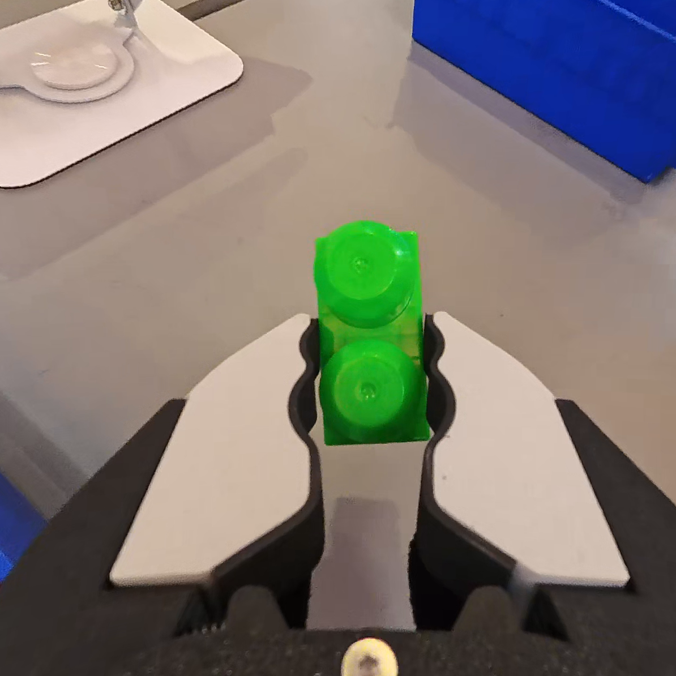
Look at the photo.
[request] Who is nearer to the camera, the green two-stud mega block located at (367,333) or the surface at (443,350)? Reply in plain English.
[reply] the surface at (443,350)
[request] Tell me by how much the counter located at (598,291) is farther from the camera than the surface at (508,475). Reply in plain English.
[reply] by 9.5 in
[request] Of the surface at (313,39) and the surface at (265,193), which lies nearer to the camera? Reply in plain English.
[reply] Going with the surface at (265,193).
